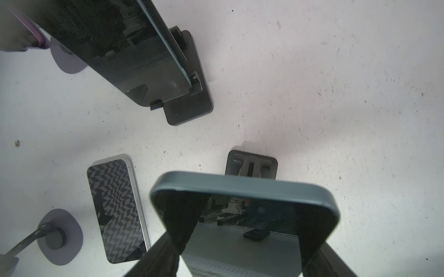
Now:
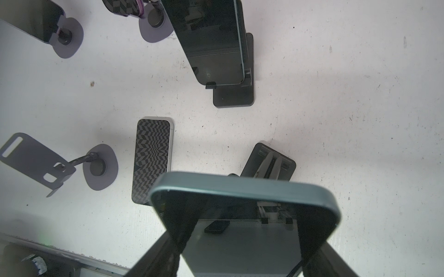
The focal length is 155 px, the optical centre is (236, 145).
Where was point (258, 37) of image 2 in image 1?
[197, 33]
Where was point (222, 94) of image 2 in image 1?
[175, 109]
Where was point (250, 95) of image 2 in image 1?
[207, 101]
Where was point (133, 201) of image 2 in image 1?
[110, 261]
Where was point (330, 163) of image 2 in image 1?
[311, 147]
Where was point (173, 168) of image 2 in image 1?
[146, 209]
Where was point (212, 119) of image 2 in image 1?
[173, 140]
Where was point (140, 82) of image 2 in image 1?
[76, 124]
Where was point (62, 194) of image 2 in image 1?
out of view
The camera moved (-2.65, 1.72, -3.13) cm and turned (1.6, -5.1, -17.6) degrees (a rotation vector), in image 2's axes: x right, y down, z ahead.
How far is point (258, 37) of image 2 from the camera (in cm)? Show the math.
In image 1: (197, 33)
Lens distortion: small, but non-square pixels can throw off triangulation
Depth ≈ 27.0 cm
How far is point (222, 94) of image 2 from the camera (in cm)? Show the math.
In image 1: (175, 109)
Lens distortion: small
Without the rotation = (175, 109) rotated by (-1.6, 5.1, 17.6) degrees = (203, 100)
Shift in x = 203 − 222 = -19 px
Pixels from centre = 203 − 236 = -33 px
Depth = (focal length × move right − pixels from centre × move ahead) ÷ shift = (155 × (-2.65) − (-33) × (-3.13)) ÷ (-19) = (-410.75 − 103.29) ÷ (-19) = -514.04 ÷ (-19) = 27.1 cm
